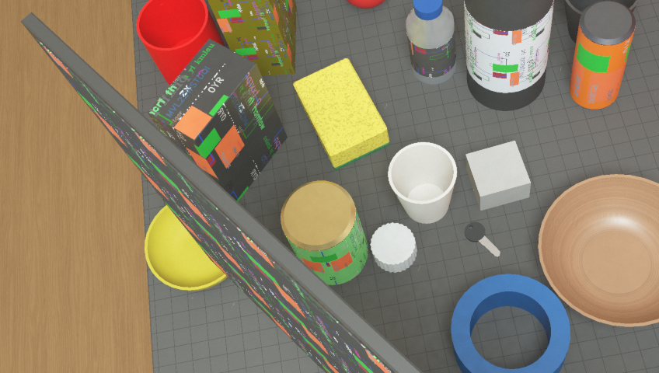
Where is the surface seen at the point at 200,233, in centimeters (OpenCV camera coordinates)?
(-9.4, 3.4, 64.8)

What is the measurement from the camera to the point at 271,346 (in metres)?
0.926

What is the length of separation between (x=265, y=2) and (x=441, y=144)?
0.248m

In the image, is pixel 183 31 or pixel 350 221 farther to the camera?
pixel 183 31

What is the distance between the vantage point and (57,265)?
201.6 cm

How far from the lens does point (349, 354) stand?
0.467 m

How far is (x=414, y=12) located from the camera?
94.1 cm

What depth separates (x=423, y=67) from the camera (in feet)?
3.280

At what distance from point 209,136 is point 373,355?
20.76 inches

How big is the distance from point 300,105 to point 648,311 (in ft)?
1.459

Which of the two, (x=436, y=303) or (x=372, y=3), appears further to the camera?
(x=372, y=3)

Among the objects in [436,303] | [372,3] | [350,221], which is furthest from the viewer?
[372,3]

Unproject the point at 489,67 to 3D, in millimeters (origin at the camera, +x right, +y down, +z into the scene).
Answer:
(167, -124, 929)

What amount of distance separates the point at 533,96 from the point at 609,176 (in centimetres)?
14.0

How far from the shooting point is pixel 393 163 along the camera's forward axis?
0.909 metres

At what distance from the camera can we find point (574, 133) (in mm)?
974

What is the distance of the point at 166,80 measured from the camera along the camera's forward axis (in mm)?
1075
